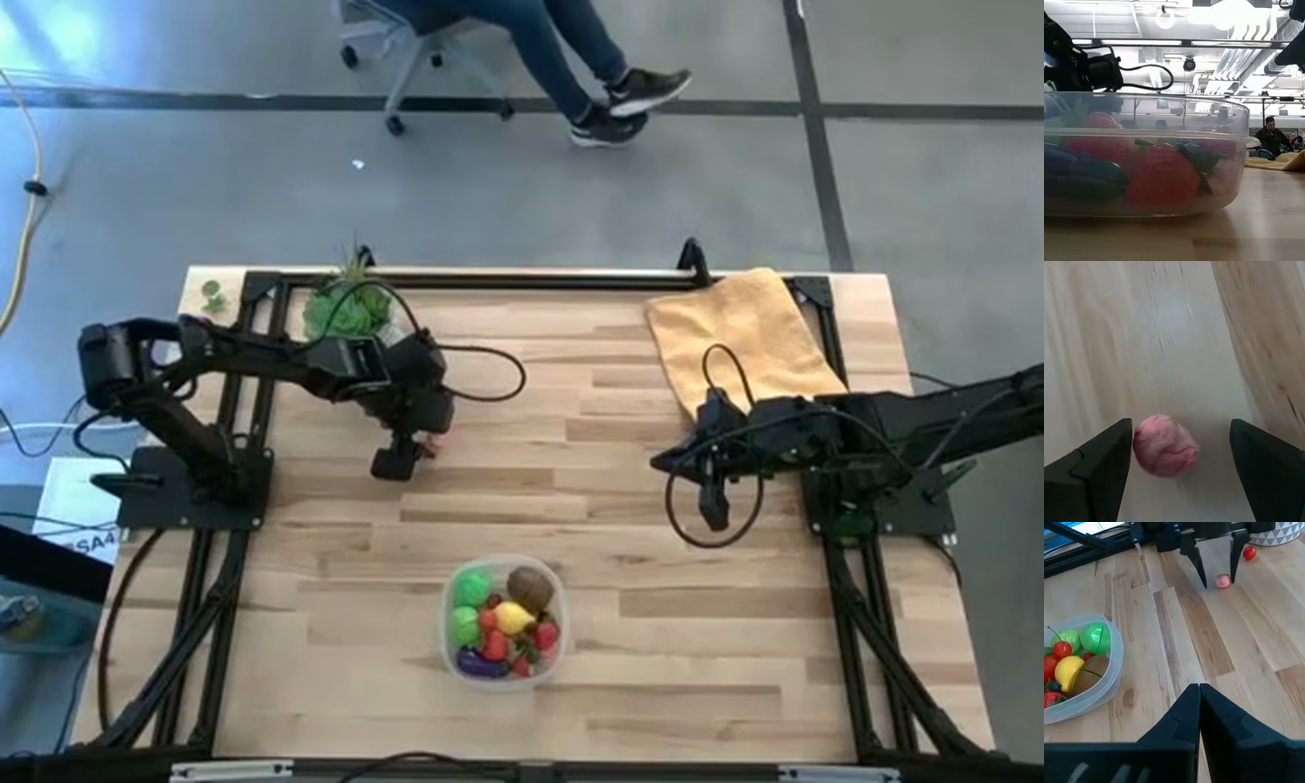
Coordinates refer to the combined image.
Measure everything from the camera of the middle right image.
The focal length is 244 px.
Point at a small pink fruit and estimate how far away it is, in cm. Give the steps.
Location: (1165, 446)
Opposite edges: (1145, 419), (1181, 473)
Size in the image = √((1181 - 1145)² + (473 - 419)²) = 65 px
Physical size ≈ 2.6 cm
Depth = focal length · physical size / size in the image = 244 · 2.6 / 65 = 9.8 cm
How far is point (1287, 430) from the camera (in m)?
0.11
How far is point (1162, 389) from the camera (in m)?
0.11
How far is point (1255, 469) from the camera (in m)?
0.08
